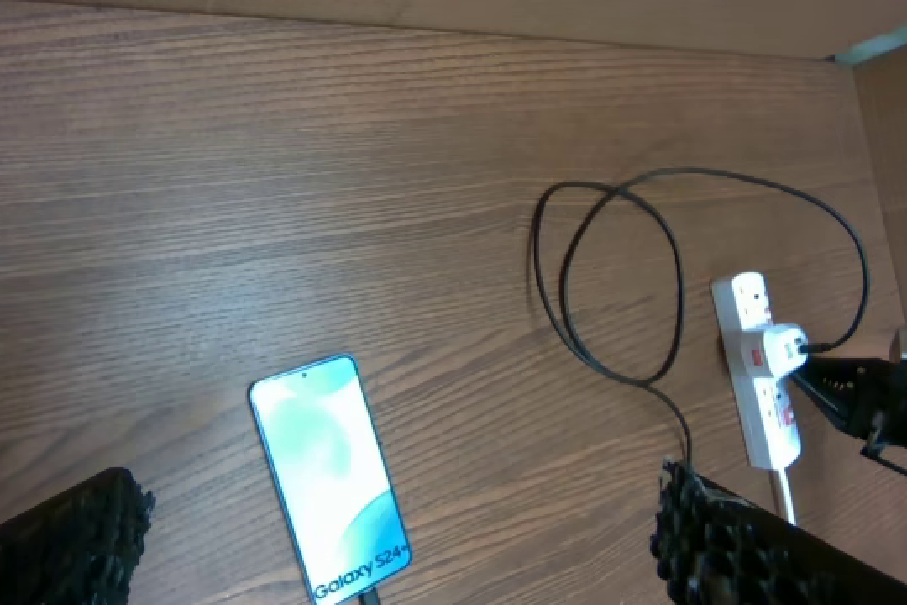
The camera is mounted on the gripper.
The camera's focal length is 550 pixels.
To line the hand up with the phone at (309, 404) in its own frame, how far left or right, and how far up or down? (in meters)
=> left: 0.064 / down: 0.150
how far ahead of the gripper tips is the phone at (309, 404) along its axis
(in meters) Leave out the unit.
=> 0.229
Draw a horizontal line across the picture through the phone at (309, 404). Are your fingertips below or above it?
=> below
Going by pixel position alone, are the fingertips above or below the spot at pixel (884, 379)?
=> below
